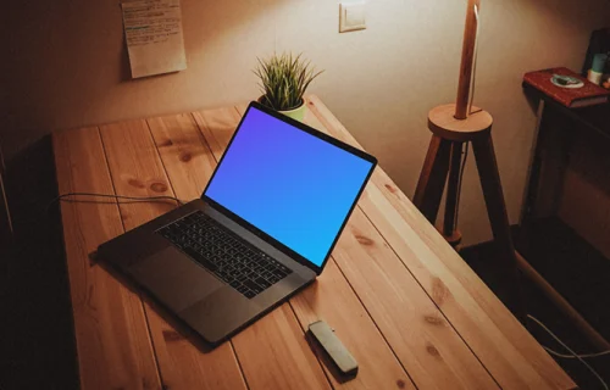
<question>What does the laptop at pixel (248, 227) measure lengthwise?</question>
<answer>42 cm</answer>
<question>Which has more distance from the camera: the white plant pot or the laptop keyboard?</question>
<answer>the white plant pot</answer>
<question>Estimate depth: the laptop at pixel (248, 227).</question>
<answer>175 cm</answer>
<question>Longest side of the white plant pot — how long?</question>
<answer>9 cm</answer>
